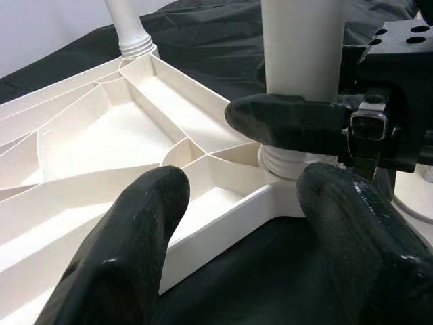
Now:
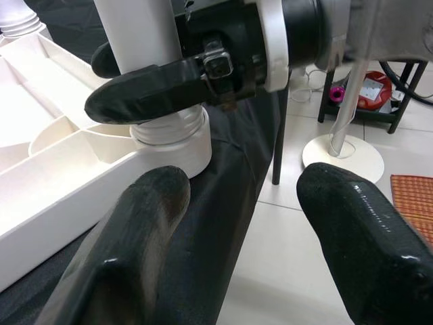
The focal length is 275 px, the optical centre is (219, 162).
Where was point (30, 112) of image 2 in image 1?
[140, 129]
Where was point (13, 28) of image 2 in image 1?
[132, 50]
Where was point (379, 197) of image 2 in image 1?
on the gripper
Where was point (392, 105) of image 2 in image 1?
out of view
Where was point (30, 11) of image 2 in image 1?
[146, 35]
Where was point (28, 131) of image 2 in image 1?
[139, 150]
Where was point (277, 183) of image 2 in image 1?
hidden
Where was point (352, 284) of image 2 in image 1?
on the gripper
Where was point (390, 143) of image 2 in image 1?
out of view
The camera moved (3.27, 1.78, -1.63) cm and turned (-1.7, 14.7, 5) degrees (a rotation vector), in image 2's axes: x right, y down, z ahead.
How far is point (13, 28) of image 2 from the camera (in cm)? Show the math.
Match in image 1: (132, 50)
Lens distortion: small
Without the rotation = (132, 50) rotated by (1.7, -14.7, -5) degrees = (32, 37)
Parallax in x = 32 − 13 = 19 px
Pixels from centre = 32 − 219 = -187 px
Depth = (focal length × move right − pixels from centre × move ahead) ÷ parallax = (275 × 3.27 − (-187) × (-1.63)) ÷ 19 = (899.25 − 304.81) ÷ 19 = 594.44 ÷ 19 = 31.3 cm
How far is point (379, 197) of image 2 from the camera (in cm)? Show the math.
Match in image 1: it moves with the camera, so can't triangulate
Depth ≈ 6.8 cm
